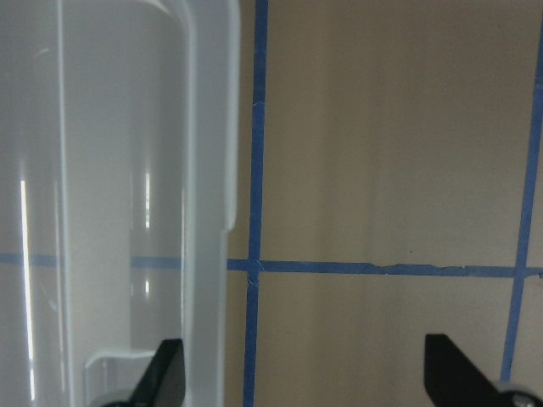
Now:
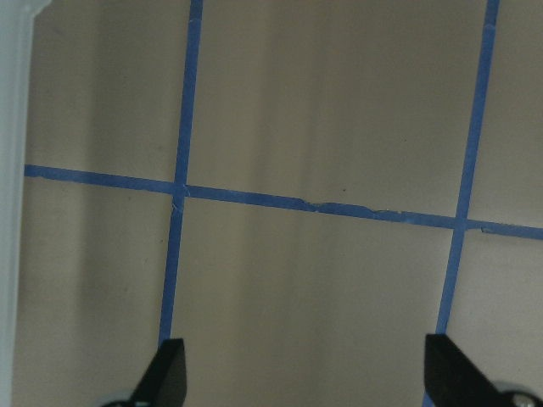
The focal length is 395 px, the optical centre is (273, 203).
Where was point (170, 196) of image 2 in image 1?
[246, 272]
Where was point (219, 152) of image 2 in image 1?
[289, 227]
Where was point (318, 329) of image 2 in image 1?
[393, 381]
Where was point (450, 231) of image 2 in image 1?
[511, 279]
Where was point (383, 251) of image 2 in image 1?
[449, 304]
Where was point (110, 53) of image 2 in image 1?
[178, 143]
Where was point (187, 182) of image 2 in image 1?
[261, 258]
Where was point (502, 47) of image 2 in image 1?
out of view
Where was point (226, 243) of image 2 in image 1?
[302, 311]
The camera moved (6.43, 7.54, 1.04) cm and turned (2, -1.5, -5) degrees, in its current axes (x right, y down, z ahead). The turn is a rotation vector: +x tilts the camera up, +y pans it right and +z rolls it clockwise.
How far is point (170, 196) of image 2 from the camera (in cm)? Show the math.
Same point in image 1: (246, 272)
Lens distortion: small
Corrected for the turn = (246, 272) rotated by (-2, 1.5, 5) degrees = (250, 284)
Parallax in y = 284 - 196 = 88 px
Pixels from centre = 284 - 203 = 81 px
Depth = (focal length * move down - pixels from centre * move ahead) / parallax = (395 * 7.54 - 81 * 1.04) / 88 = (2978.3 - 84.24) / 88 = 2894.06 / 88 = 32.9 cm
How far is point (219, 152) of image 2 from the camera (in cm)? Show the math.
Same point in image 1: (289, 227)
Lens distortion: small
Corrected for the turn = (289, 227) rotated by (-2, 1.5, 5) degrees = (297, 243)
Parallax in y = 243 - 152 = 91 px
Pixels from centre = 243 - 203 = 40 px
Depth = (focal length * move down - pixels from centre * move ahead) / parallax = (395 * 7.54 - 40 * 1.04) / 91 = (2978.3 - 41.6) / 91 = 2936.7 / 91 = 32.3 cm
